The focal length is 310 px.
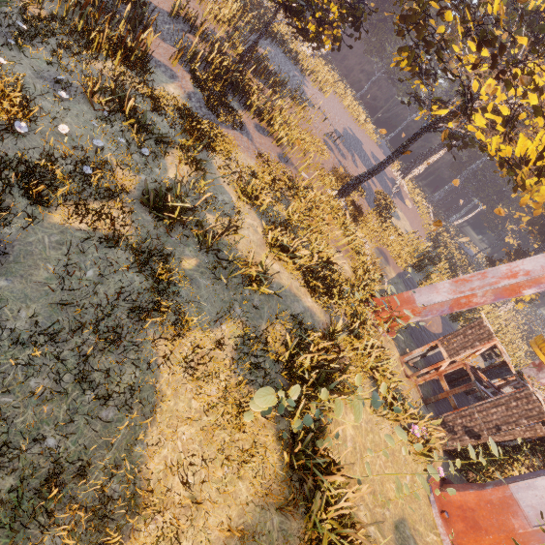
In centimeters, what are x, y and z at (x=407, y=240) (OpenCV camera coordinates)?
(1190, -291, 2791)

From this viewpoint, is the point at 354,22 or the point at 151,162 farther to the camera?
the point at 354,22

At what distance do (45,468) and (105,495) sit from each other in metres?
1.02

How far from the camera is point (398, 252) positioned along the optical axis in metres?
24.2

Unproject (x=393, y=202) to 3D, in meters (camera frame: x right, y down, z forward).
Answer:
(12.12, -7.09, 31.40)

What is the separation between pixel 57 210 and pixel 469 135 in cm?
2019

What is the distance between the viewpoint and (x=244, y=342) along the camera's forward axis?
7.94 metres

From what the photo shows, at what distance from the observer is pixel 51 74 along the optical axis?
28.9ft

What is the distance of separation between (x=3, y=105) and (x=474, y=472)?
1975cm

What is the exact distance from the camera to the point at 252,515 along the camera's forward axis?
607cm

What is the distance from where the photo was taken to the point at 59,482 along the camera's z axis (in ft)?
16.0

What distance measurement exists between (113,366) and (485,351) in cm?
1666

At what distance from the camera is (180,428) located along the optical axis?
625 centimetres

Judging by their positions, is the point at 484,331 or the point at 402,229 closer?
the point at 484,331

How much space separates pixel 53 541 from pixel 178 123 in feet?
40.8

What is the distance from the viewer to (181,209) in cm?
910

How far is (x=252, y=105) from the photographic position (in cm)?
1807

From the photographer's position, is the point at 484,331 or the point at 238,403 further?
the point at 484,331

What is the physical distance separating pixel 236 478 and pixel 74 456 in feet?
9.73

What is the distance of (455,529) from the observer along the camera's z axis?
33.3 feet

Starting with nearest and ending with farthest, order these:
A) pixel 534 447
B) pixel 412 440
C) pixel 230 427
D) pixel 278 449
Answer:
pixel 230 427 → pixel 278 449 → pixel 412 440 → pixel 534 447

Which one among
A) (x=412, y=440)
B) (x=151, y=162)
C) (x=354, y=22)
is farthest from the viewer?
(x=354, y=22)

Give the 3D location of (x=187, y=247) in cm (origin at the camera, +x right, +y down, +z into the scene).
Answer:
(-250, -75, 892)
